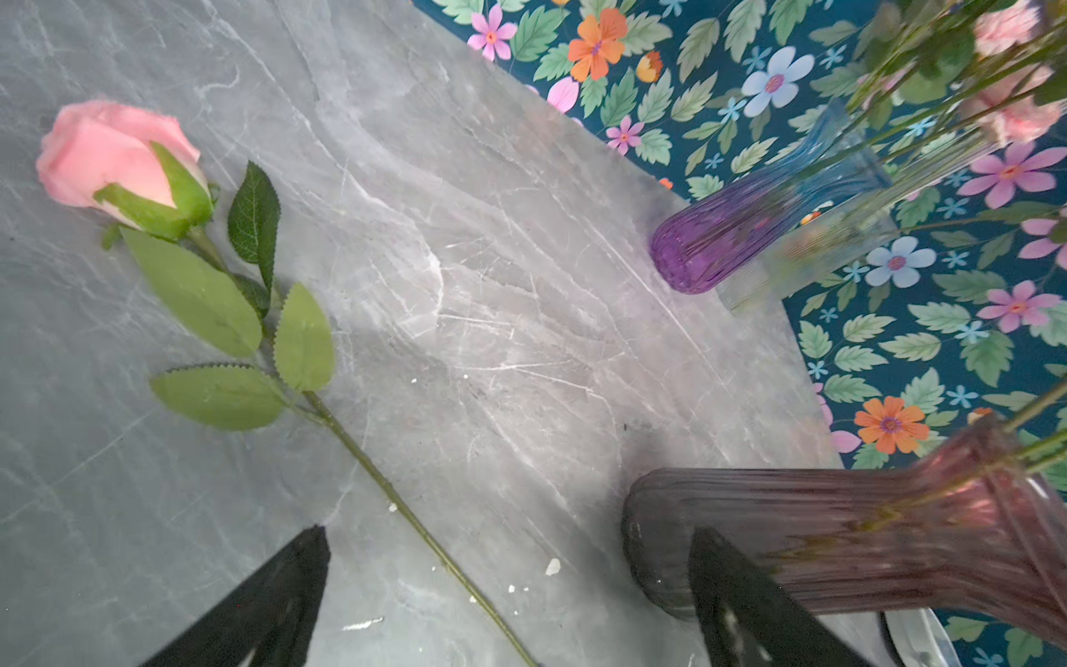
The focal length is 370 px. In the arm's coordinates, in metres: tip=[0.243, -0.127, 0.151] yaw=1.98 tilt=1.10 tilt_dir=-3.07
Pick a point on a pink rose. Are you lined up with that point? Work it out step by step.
Pink rose: at (116, 163)
Spot straight below the gripper: (360, 565)
Gap right in the picture ≈ -0.147 m
Gap up in the picture ≈ 0.147 m
Picture right, in the arm's axes = (cos(yaw), sin(yaw)) = (cos(1.98), sin(1.98)) = (-0.398, 0.917)
Picture up, in the arm's axes = (-sin(yaw), cos(yaw)) = (-0.917, -0.398)
Move = gap right × picture right + gap up × picture up = -0.147 × (-0.398, 0.917) + 0.147 × (-0.917, -0.398) = (-0.076, -0.193) m
Goal = tip + move = (0.243, -0.127) + (-0.076, -0.193) = (0.167, -0.320) m
Distance to move = √((-0.076)² + (-0.193)²) = 0.207 m
Lined up (within 0.02 m)? 0.207 ≥ 0.02, so no
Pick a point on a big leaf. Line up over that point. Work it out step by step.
Big leaf: at (194, 290)
Spot straight below the gripper: (360, 565)
Gap right in the picture ≈ -0.105 m
Gap up in the picture ≈ 0.105 m
Picture right, in the arm's axes = (cos(yaw), sin(yaw)) = (cos(1.98), sin(1.98)) = (-0.398, 0.917)
Picture up, in the arm's axes = (-sin(yaw), cos(yaw)) = (-0.917, -0.398)
Move = gap right × picture right + gap up × picture up = -0.105 × (-0.398, 0.917) + 0.105 × (-0.917, -0.398) = (-0.054, -0.138) m
Goal = tip + move = (0.243, -0.127) + (-0.054, -0.138) = (0.189, -0.265) m
Distance to move = √((-0.054)² + (-0.138)²) = 0.148 m
Lined up already (within 0.02 m)? 0.148 ≥ 0.02, so no
